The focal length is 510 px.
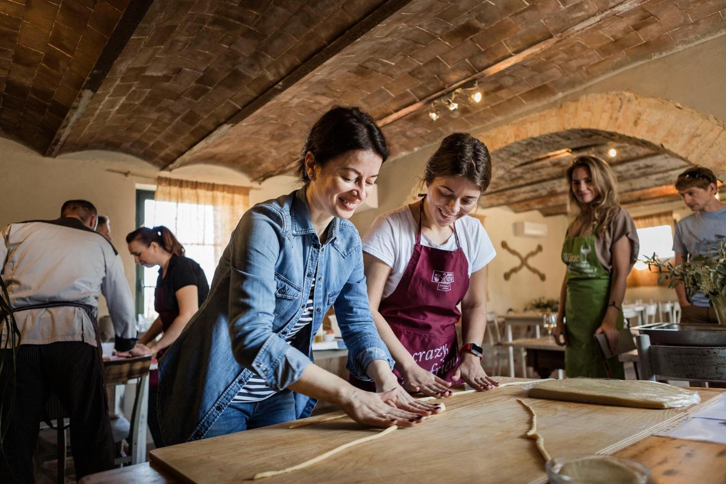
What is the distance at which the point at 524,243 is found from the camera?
34.2 ft

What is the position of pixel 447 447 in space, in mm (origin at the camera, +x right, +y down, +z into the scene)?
(149, 362, 902)

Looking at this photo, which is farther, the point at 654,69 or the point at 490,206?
the point at 490,206

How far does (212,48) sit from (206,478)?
3598 millimetres

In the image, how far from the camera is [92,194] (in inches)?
238

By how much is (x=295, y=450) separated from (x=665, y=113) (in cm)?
396

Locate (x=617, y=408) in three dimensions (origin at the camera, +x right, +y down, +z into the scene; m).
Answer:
(0.57, 0.37, 1.15)

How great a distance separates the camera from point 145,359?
2.70 meters

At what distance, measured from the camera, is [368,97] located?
4.80 metres

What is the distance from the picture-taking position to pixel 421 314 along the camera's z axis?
1803 mm

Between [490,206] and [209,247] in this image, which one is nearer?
[209,247]

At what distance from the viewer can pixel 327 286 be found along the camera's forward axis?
140 centimetres

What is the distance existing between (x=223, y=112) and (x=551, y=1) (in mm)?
2980

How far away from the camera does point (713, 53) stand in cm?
364

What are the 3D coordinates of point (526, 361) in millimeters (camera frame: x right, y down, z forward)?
(1253, 918, 3920)

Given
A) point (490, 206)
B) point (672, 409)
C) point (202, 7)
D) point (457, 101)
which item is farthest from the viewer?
point (490, 206)

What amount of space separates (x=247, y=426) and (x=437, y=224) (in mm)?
930

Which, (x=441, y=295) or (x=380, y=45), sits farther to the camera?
(x=380, y=45)

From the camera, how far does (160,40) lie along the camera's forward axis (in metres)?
3.56

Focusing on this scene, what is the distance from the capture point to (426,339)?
69.8 inches

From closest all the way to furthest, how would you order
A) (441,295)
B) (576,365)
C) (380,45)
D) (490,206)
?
(441,295) → (576,365) → (380,45) → (490,206)

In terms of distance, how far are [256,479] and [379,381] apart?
59 cm

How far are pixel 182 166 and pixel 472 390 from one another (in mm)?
6057
